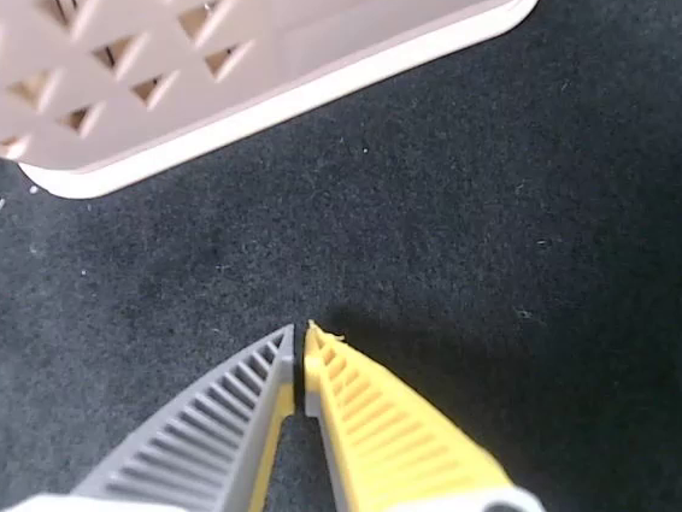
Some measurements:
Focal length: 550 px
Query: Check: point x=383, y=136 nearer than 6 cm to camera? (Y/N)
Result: N
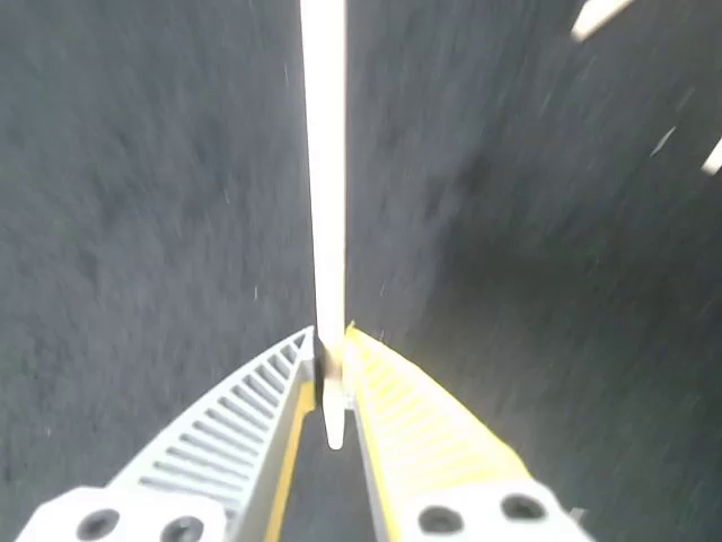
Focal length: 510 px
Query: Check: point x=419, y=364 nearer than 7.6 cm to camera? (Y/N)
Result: N
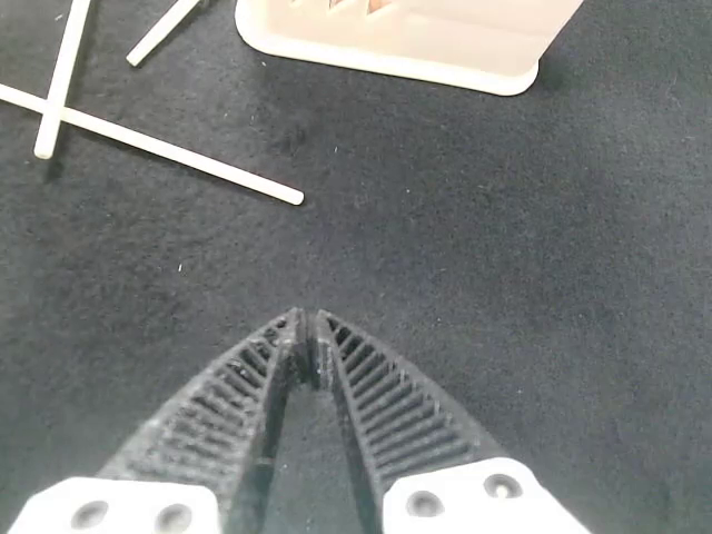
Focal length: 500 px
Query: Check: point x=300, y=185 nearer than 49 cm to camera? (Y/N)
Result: Y
